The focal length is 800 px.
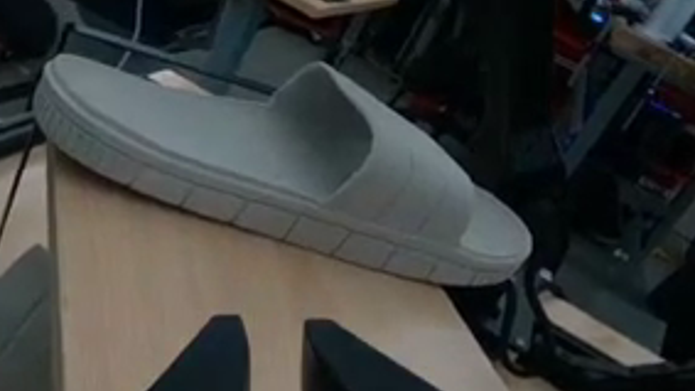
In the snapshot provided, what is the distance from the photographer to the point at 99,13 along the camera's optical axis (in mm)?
2553

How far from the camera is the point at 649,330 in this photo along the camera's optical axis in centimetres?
242.6

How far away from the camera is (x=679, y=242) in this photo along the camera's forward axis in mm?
3564

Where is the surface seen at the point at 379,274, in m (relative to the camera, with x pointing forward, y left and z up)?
(0.406, -0.014, -0.039)

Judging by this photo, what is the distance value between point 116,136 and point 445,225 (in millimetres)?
173

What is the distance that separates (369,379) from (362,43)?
3.988 metres

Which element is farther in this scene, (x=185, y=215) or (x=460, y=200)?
(x=460, y=200)

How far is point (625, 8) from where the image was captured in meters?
2.297

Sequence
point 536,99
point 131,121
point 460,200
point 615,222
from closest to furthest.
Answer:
point 131,121
point 460,200
point 536,99
point 615,222

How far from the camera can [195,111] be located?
37.5 centimetres

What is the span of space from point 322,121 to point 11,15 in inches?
6.71

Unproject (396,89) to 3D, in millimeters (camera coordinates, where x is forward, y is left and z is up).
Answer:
(4008, -219, 512)

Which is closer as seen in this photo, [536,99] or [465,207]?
[465,207]

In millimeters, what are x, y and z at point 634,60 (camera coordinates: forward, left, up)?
(2240, -728, 348)

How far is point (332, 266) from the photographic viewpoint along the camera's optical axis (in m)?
0.380

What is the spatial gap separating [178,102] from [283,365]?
147 mm

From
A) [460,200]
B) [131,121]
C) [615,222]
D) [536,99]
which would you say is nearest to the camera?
[131,121]

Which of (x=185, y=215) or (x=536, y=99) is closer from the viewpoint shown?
(x=185, y=215)

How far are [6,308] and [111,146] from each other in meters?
0.114

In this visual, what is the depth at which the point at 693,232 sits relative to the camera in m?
3.750

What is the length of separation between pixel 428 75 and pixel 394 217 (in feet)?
12.031

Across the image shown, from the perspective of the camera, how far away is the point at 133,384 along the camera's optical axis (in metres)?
0.242

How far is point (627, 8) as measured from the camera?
229.4 centimetres
